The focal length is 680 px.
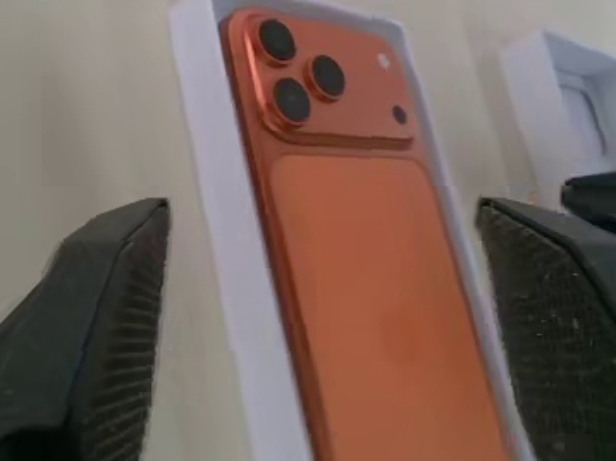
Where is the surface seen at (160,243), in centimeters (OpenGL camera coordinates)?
(-2.2, -0.2, -10.0)

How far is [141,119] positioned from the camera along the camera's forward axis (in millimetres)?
189

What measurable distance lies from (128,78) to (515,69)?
221 millimetres

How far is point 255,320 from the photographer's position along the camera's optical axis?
0.18 m

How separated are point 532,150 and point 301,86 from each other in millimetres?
177

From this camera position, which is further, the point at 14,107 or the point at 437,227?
the point at 437,227

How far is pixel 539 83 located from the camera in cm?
33.4

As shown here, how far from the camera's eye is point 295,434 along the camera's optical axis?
0.17 meters

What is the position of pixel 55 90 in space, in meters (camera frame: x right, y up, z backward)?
(-0.065, 0.036, -0.170)

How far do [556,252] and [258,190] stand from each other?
10.7cm

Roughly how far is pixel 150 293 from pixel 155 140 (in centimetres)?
10.9

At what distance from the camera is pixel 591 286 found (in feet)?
0.24

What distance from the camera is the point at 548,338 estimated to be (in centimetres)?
8.4

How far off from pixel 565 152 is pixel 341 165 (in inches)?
6.55

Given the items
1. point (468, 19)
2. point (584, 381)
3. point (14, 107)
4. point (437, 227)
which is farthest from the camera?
point (468, 19)

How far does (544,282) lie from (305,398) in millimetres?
96

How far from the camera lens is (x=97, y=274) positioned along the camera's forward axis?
0.07 meters

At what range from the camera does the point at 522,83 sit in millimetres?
340

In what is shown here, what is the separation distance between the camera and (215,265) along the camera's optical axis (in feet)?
0.62

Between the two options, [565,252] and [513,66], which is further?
[513,66]

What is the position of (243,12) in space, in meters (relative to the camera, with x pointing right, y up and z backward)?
(-0.018, 0.063, -0.190)

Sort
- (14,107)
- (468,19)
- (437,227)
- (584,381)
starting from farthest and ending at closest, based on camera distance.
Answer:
(468,19) > (437,227) > (14,107) > (584,381)

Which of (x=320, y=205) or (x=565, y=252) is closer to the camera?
(x=565, y=252)
